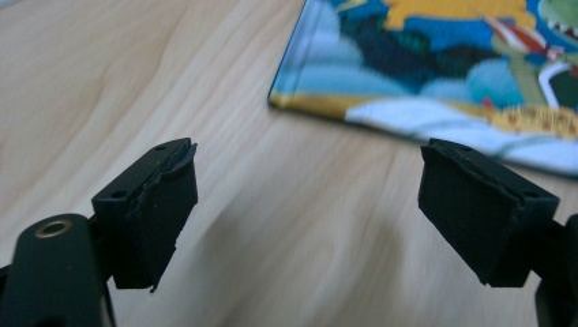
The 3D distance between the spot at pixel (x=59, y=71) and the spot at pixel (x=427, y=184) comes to 16.9cm.
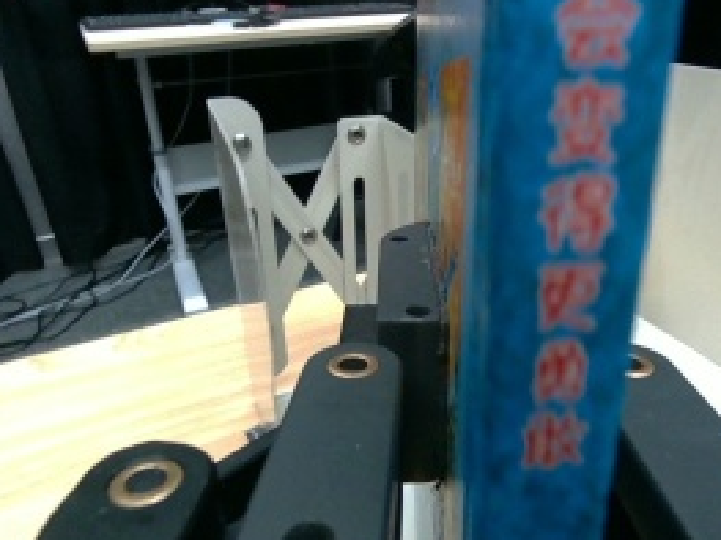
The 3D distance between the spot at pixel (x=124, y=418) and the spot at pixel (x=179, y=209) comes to 165.4cm.
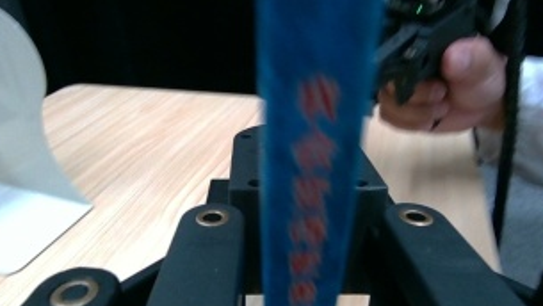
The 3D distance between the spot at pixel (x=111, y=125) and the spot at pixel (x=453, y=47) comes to 40.4cm.
